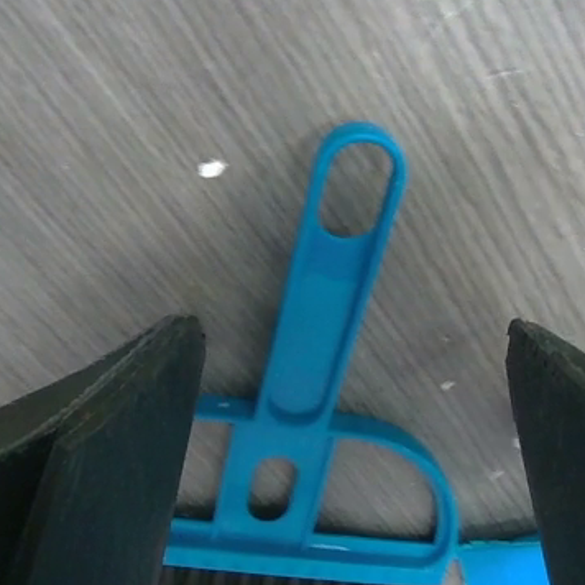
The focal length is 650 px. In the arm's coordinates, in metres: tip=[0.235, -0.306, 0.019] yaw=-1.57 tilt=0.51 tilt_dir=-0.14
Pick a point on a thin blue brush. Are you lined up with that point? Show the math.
Thin blue brush: at (247, 577)
Where the gripper would land: (352, 323)
Offset right in the image ≈ -0.031 m
Offset up in the image ≈ -0.080 m
Image right, in the arm's axes = (cos(yaw), sin(yaw)) = (cos(-1.57), sin(-1.57)) = (0.001, -1.000)
Image up, in the arm's axes = (-sin(yaw), cos(yaw)) = (1.000, 0.001)
Move = offset right × image right + offset up × image up = -0.031 × (0.001, -1.000) + (-0.080) × (1.000, 0.001) = (-0.080, 0.031) m
New position = tip + move = (0.235, -0.306) + (-0.080, 0.031) = (0.155, -0.275) m
Length of the move = √((-0.080)² + 0.031²) = 0.086 m
Lined up (within 0.02 m)? 0.086 ≥ 0.02, so no
